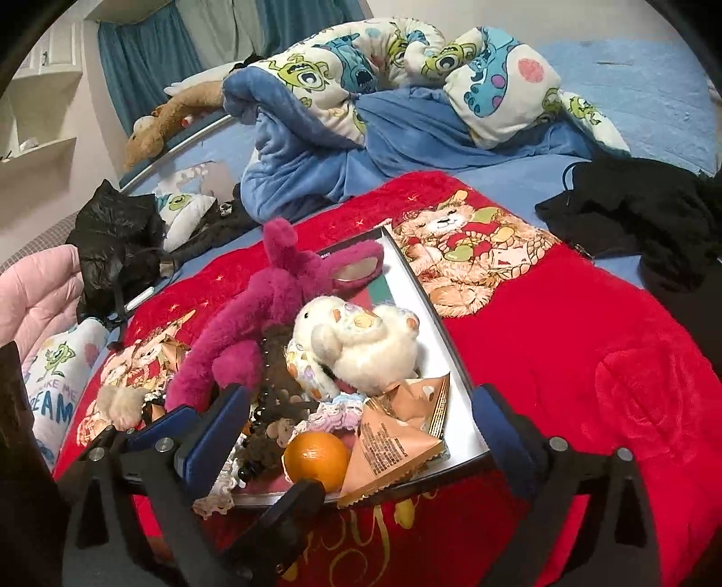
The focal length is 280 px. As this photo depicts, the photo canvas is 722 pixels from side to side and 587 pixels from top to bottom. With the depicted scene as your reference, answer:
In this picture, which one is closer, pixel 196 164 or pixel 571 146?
pixel 571 146

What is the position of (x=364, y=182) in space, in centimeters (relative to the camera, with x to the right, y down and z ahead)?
(1.3, -32.6, 68.4)

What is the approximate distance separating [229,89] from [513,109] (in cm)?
80.4

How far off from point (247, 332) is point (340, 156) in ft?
2.212

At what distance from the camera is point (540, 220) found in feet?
1.112

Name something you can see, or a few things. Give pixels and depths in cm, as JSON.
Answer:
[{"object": "snack packet", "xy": [397, 447], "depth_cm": 12.2}]

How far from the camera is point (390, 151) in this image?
26.77 inches

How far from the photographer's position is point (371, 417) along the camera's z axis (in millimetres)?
145

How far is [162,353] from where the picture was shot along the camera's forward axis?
0.400 metres

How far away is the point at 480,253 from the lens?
0.307 metres

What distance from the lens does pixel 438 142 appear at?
663mm

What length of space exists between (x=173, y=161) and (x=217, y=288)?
39.06 inches

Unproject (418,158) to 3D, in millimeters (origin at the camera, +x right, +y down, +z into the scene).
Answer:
(160, -399, 666)

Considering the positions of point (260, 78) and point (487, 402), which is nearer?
point (487, 402)

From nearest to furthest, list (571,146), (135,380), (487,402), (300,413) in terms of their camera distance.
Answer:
(487,402), (300,413), (135,380), (571,146)

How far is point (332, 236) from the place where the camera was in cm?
52.0

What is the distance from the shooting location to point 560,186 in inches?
15.91

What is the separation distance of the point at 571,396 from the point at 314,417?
0.175 m
